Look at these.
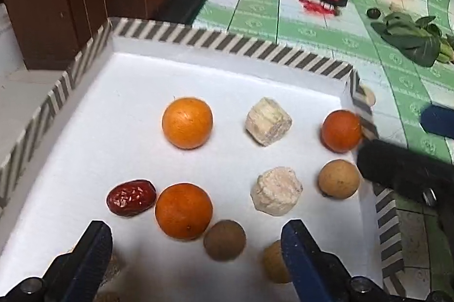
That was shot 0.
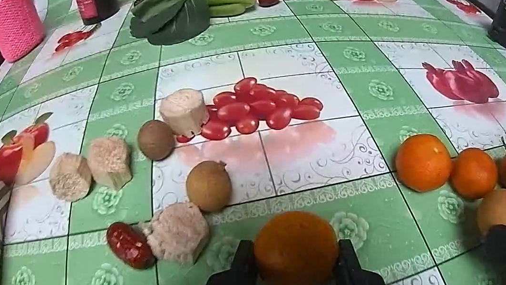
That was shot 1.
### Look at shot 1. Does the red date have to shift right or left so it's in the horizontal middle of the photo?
right

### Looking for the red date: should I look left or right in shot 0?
left

